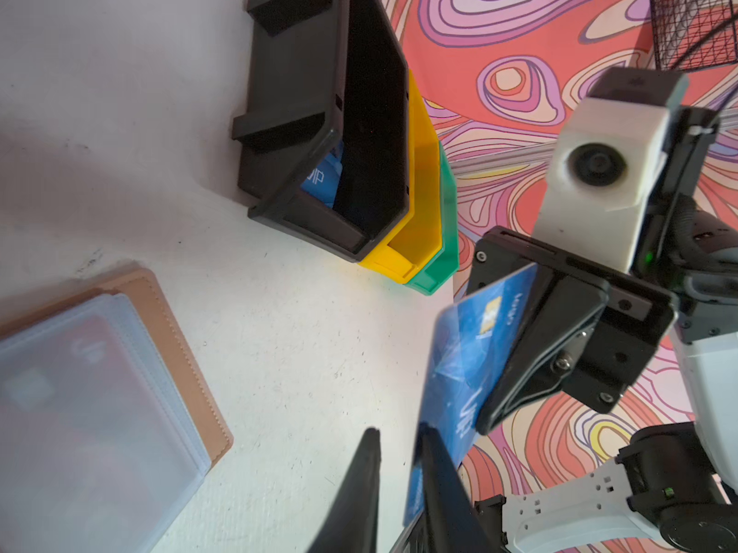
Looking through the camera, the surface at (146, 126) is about 0.160 metres away.
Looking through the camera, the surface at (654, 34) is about 0.436 metres away.
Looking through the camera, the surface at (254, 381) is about 0.210 metres away.
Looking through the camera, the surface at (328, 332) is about 0.289 metres away.
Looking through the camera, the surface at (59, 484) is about 0.119 metres away.
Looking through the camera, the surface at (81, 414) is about 0.125 metres away.
